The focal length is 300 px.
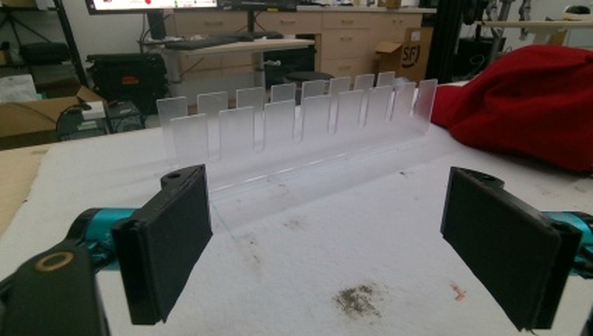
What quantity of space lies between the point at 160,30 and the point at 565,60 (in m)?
1.768

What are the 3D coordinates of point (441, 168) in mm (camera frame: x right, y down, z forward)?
(143, 1, 301)

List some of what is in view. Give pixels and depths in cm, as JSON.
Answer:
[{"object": "rack", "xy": [301, 122], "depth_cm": 27.9}, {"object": "cap", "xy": [525, 105], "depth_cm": 29.1}]

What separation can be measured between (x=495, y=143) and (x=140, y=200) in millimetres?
352

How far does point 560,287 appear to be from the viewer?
0.063 metres

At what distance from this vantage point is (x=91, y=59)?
7.354 feet

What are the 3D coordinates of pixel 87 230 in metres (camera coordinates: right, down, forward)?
(-0.051, 0.015, 0.073)

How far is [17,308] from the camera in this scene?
0.048 metres

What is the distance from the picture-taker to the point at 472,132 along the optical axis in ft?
1.104

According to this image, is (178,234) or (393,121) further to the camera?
(393,121)

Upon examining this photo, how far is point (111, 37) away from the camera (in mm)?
2529

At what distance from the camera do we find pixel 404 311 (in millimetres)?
157

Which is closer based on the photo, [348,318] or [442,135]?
[348,318]

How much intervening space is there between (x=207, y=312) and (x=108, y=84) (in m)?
2.713

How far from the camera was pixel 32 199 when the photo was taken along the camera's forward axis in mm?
253

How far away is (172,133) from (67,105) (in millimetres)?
2289

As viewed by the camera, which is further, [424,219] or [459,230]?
[424,219]

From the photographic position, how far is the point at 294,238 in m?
0.208
